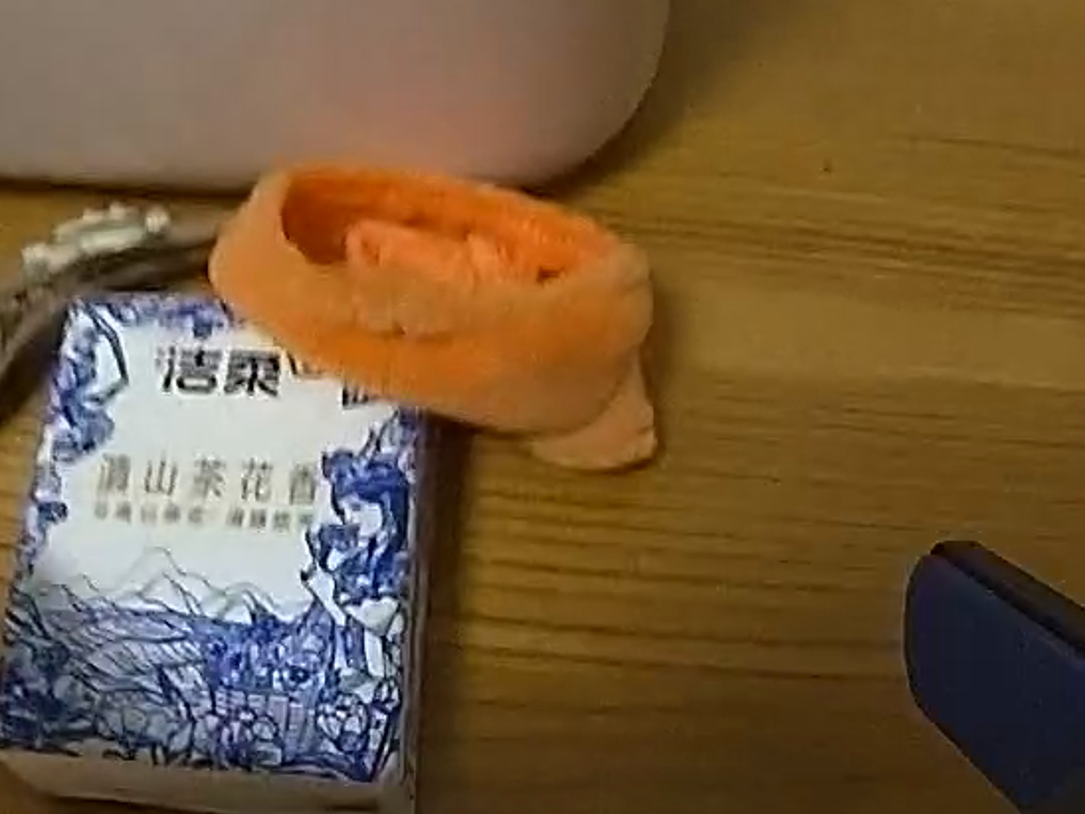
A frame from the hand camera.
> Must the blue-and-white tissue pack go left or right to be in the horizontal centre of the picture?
Right
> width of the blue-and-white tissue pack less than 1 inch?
No
